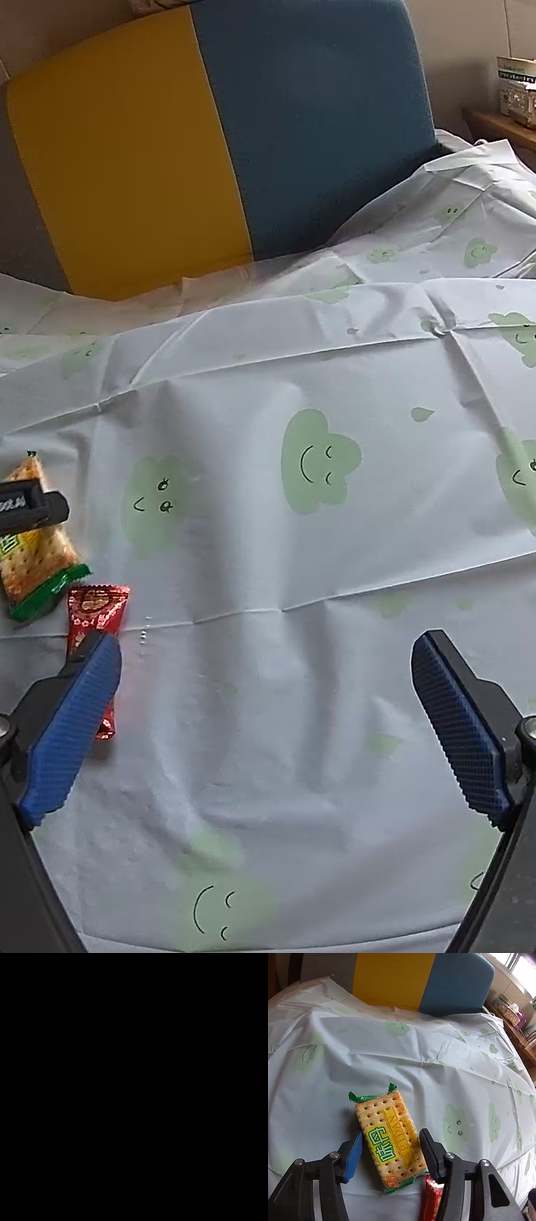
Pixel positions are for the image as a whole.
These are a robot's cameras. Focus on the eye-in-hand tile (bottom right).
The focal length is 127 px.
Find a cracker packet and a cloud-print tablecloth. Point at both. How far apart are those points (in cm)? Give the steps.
Cracker packet: pixel (389, 1138), depth ≈ 10.7 cm
Cloud-print tablecloth: pixel (374, 1052), depth ≈ 16.3 cm
Offset in the image plane ≈ 9.9 cm
Depth offset = 16.3 - 10.7 = 5.6 cm
Straight-line distance = √(offset in the image plane² + depth offset²) = √(9.9² + 5.6²) = 11.4 cm
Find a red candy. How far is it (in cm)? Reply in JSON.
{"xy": [433, 1196], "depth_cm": 9.9}
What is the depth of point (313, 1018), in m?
0.161
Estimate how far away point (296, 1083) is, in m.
0.123
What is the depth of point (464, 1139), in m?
0.142
